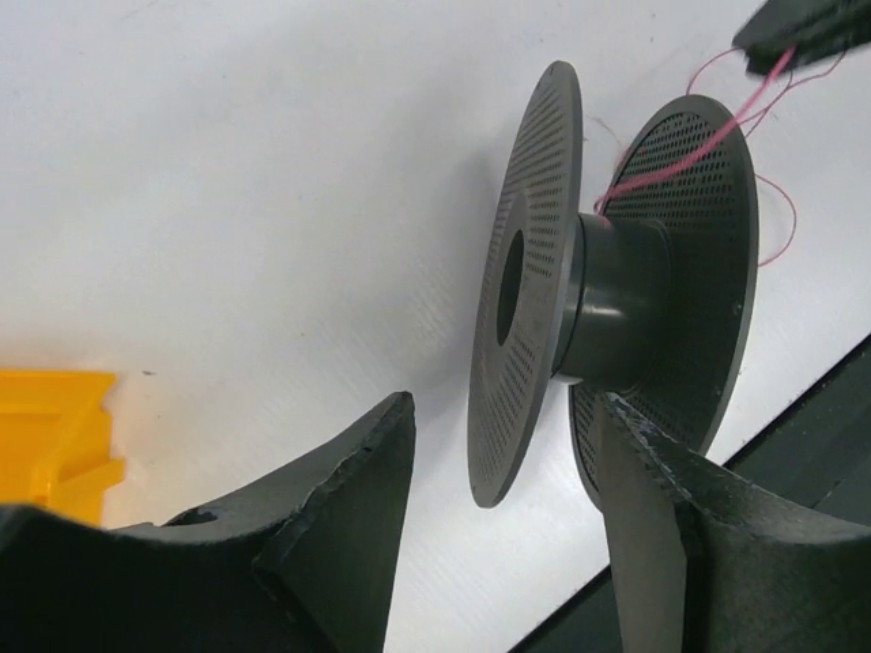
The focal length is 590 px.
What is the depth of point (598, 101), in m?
0.390
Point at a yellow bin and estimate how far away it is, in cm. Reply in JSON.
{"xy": [42, 472], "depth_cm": 26.2}
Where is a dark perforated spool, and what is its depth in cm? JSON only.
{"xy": [704, 203], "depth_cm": 23.2}
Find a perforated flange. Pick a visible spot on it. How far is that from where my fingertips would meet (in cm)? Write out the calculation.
Where the fingertips would meet: at (508, 405), depth ≈ 14.9 cm
Perforated flange: at (536, 218), depth ≈ 21.4 cm
Forward = object depth - fingertip depth = 21.4 - 14.9 = 6.5 cm
Right of the fingertips ≈ 1.0 cm
Down from the fingertips ≈ -5.9 cm
Distance = √(forward² + right² + down²) = √(6.5² + 1.0² + (-5.9)²) = 8.8 cm
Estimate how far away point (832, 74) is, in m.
0.423
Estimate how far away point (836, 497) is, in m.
0.423
